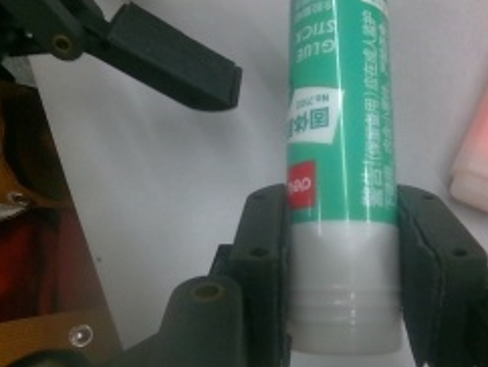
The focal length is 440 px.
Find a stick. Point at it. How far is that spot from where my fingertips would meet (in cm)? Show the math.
Where the fingertips would meet: at (334, 218), depth ≈ 11.2 cm
Stick: at (343, 152), depth ≈ 7.8 cm
Ahead = object depth − fingertip depth = 7.8 − 11.2 = -3.4 cm
Right of the fingertips ≈ -0.1 cm
Down from the fingertips ≈ -1.4 cm
Distance = √(ahead² + right² + down²) = √((-3.4)² + (-0.1)² + (-1.4)²) = 3.7 cm
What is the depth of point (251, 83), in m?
0.173
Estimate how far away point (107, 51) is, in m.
0.119
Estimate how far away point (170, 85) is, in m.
0.128
